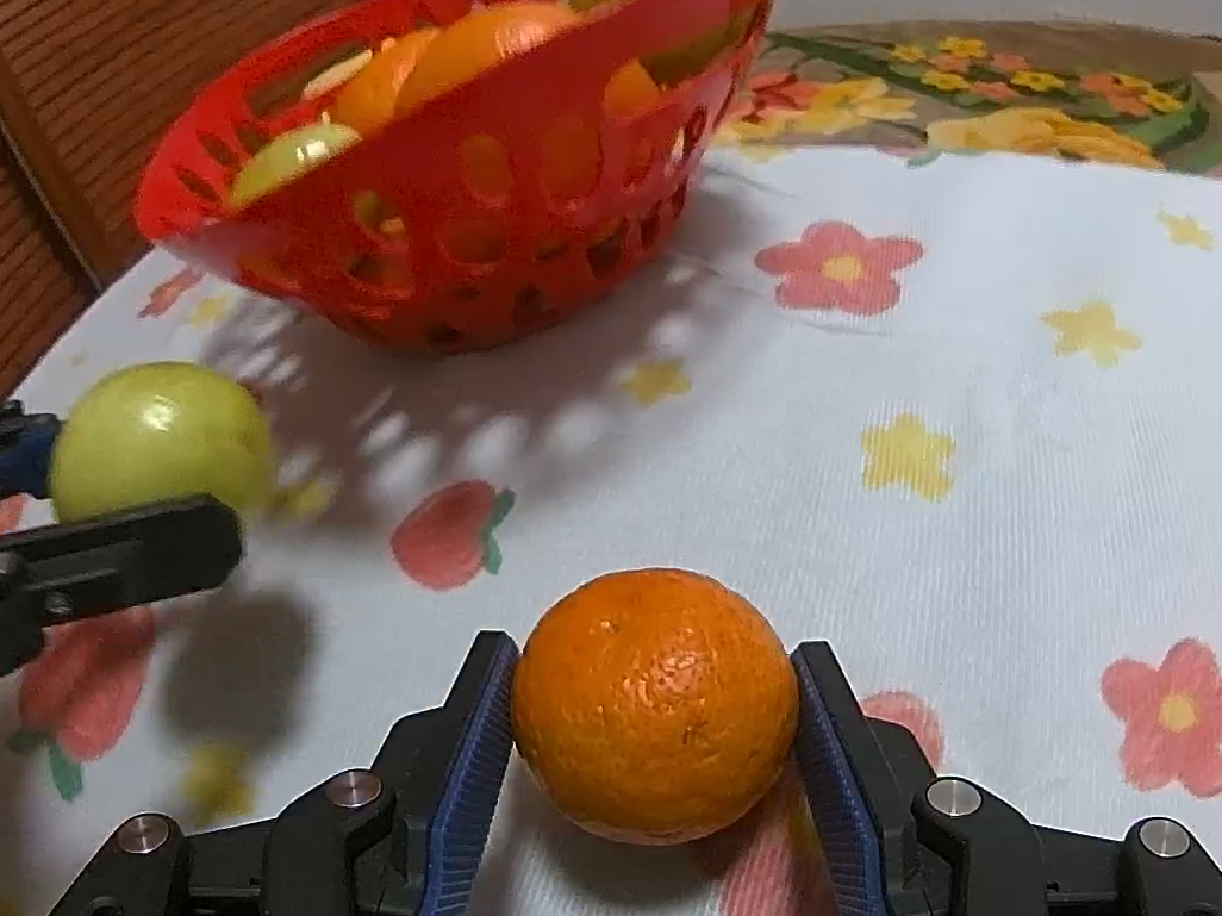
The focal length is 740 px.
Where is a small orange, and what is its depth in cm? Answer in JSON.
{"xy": [654, 691], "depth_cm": 9.5}
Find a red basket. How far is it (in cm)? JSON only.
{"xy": [528, 201], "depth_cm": 16.5}
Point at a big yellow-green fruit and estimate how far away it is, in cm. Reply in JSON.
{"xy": [164, 428], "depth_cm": 11.7}
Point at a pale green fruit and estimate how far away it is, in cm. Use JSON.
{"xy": [263, 169], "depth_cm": 18.5}
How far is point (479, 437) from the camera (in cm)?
21.0
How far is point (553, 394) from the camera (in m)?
0.215
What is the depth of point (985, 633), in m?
0.136
